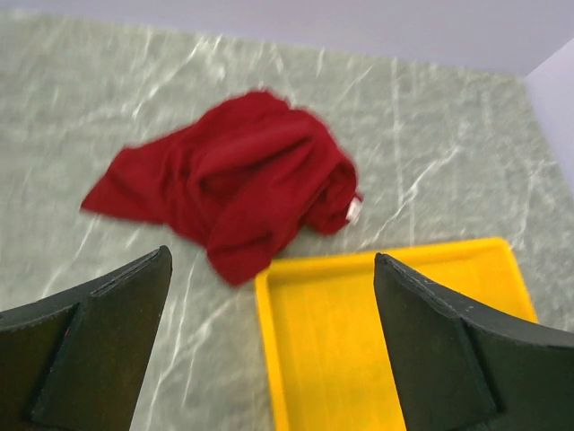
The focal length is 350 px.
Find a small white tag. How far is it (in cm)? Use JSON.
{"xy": [355, 206], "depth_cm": 46.6}
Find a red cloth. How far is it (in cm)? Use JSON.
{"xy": [257, 171], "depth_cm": 38.6}
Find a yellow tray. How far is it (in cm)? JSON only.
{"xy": [332, 382], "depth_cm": 41.5}
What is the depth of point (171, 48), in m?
0.52
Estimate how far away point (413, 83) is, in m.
0.66
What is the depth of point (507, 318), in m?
0.08
